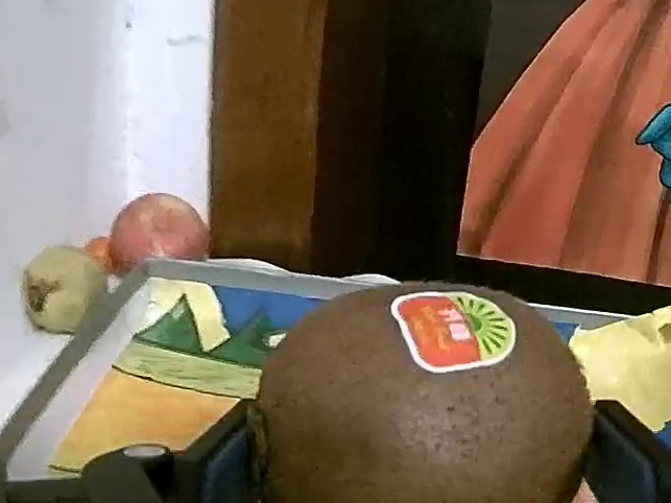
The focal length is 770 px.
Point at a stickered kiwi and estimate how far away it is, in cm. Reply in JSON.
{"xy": [423, 424], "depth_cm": 11.8}
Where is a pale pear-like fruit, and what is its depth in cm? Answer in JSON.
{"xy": [64, 283], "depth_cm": 42.4}
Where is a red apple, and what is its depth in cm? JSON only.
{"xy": [157, 225], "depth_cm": 48.5}
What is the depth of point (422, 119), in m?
0.750
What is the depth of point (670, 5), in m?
0.681
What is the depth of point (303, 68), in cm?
51.5
